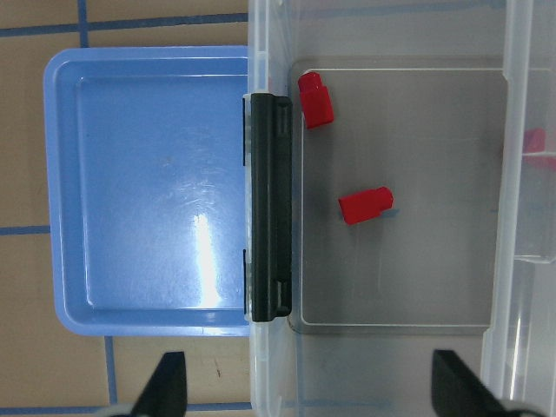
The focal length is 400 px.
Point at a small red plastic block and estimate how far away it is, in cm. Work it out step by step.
Location: (314, 93)
Opposite edges: (308, 72), (321, 124)
Size in pixels = sqrt((321 - 308)^2 + (124 - 72)^2) = 54 px
Physical size ≈ 6.0 cm
Depth = focal length * physical size / size in pixels = 400 * 6.0 / 54 = 44.4 cm
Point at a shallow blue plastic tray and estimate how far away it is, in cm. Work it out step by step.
Location: (148, 188)
Opposite edges: (145, 48), (147, 335)
Size in pixels = sqrt((147 - 145)^2 + (335 - 48)^2) = 287 px
Physical size ≈ 33.3 cm
Depth = focal length * physical size / size in pixels = 400 * 33.3 / 287 = 46.4 cm
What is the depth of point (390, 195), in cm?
45.2
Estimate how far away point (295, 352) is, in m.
0.50
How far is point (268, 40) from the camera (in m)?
0.31
